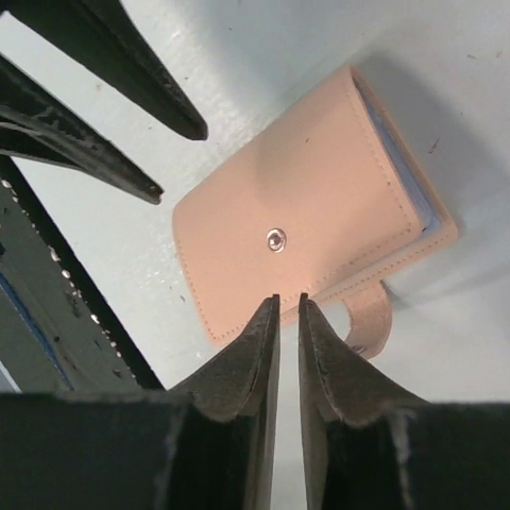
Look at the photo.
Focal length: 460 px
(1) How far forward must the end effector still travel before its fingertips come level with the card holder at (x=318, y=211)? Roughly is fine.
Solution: 3cm
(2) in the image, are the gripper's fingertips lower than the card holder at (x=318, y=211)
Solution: yes
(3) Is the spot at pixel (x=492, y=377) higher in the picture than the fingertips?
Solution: no
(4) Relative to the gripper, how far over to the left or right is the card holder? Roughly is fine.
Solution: 1cm to the right
